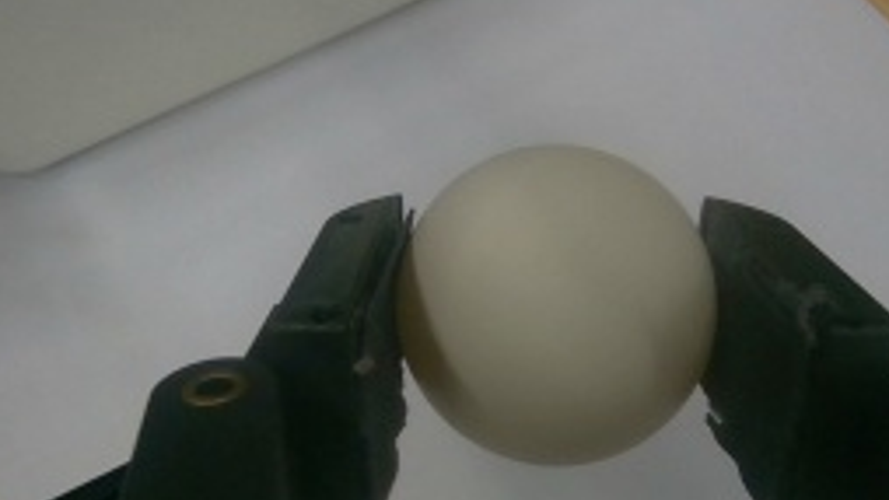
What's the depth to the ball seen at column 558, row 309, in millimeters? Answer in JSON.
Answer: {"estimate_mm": 84}
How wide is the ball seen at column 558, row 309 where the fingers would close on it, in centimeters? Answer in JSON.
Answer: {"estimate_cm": 3.7}
